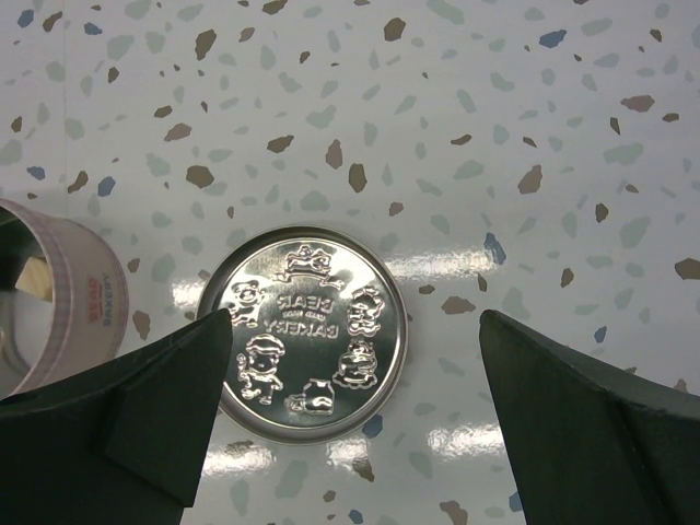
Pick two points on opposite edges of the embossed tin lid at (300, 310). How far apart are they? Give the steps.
True size ≈ 13.9 cm
Opposite edges: (280, 228), (333, 437)
Apparent size = sqrt((333 - 280)^2 + (437 - 228)^2) = 216 px
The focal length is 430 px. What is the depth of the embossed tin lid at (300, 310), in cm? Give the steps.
Depth = focal length * true size / apparent size = 430 * 13.9 / 216 = 27.7 cm
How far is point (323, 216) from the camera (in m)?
0.294
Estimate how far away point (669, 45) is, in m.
0.288
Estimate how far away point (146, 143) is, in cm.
31.1
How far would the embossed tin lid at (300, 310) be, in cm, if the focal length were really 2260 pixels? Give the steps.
Depth = focal length * true size / apparent size = 2260 * 13.9 / 216 = 145.4 cm
